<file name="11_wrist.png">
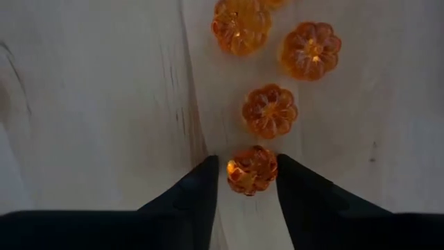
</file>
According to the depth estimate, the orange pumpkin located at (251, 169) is 3.6 inches from the camera.
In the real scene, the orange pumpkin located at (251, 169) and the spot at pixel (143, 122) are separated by 2.1 inches, point to point.
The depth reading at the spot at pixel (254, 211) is 4.4 inches.
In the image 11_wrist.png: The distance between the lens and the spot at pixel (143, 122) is 4.0 inches.
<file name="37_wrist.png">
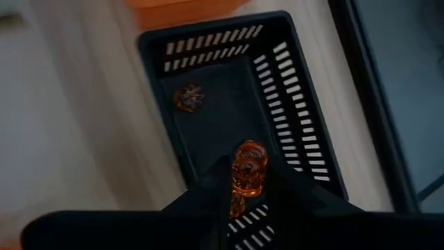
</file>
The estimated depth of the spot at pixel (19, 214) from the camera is 5.5 inches.
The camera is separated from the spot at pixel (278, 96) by 7.7 inches.
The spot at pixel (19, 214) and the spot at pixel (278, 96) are 7.9 inches apart.
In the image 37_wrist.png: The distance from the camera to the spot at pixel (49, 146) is 5.9 inches.
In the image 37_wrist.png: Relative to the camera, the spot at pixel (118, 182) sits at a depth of 6.5 inches.
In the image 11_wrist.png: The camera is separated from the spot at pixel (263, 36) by 3.5 inches.
